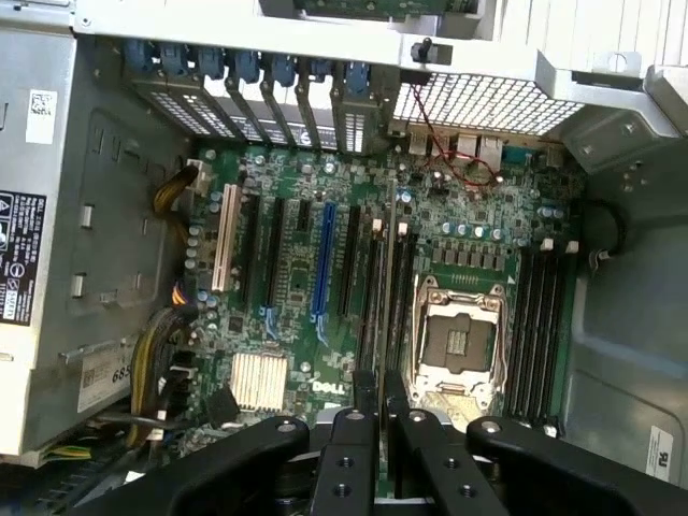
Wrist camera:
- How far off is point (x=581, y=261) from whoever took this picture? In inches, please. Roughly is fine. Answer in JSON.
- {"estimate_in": 13}
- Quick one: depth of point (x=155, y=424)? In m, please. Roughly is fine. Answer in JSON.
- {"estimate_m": 0.27}
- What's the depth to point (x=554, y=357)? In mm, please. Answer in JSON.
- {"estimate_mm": 340}
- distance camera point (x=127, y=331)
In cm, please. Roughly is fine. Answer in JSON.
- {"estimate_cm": 29}
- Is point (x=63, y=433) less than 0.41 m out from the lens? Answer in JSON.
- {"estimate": true}
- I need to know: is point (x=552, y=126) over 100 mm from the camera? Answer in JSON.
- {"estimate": true}
